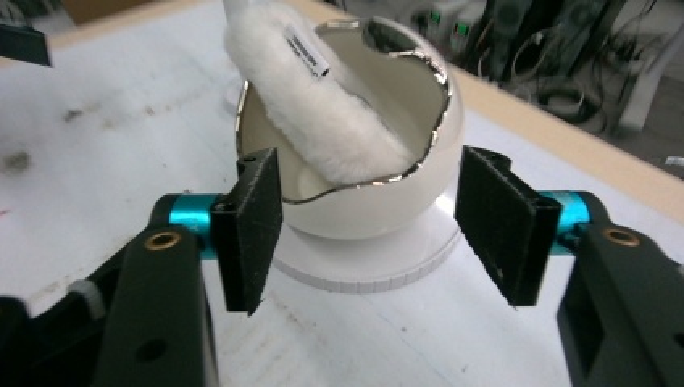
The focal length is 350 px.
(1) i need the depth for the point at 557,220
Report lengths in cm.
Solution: 7.5 cm.
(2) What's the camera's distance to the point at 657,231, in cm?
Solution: The point at 657,231 sits about 24.3 cm away.
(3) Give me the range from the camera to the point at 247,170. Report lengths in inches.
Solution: 3.8 in or so.
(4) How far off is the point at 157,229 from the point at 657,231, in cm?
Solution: roughly 31.0 cm
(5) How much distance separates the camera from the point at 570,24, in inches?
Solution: Depth: 52.0 in.
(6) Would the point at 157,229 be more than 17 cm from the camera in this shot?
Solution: nope
